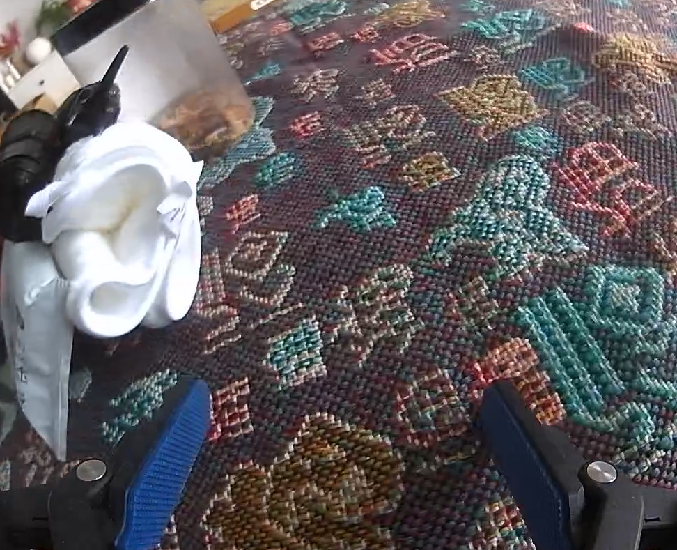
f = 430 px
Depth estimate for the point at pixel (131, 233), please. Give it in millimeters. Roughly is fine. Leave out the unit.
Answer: 156
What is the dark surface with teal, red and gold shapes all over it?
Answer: It is a woven, patterned fabric covering.
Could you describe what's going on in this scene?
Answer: A gripper with two fingers is reaching over a dark woven fabric covered in colorful patterns. To the left sit a bundled white item and some black objects, with a clear-looking container behind them.
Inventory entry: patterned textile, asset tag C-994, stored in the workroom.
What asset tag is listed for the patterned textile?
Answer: C-994
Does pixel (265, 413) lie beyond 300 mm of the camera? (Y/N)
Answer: N
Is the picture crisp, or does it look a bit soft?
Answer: It looks a bit soft, with fine detail smeared, especially toward the far edges.
